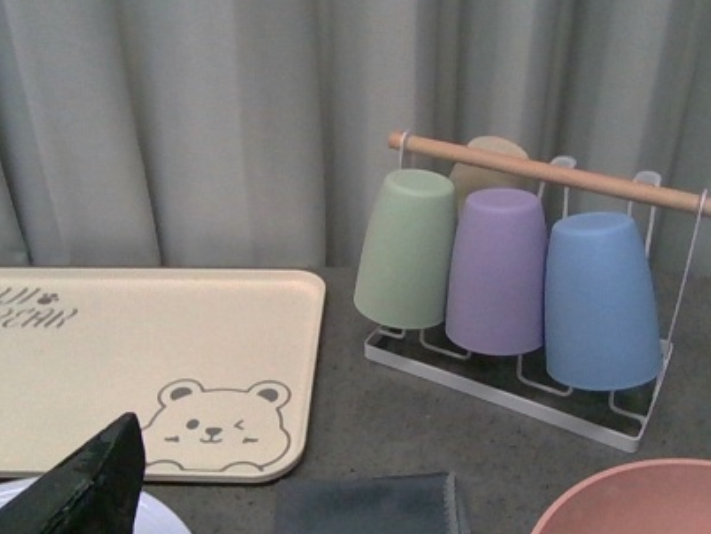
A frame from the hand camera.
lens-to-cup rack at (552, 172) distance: 51.4 cm.
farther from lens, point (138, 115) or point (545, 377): Point (138, 115).
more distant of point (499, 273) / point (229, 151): Point (229, 151).
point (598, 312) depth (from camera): 45.8 cm.
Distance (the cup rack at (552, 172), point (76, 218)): 47.3 cm.
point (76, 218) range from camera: 71.6 cm.
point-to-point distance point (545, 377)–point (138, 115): 44.7 cm.
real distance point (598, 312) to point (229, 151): 38.1 cm.
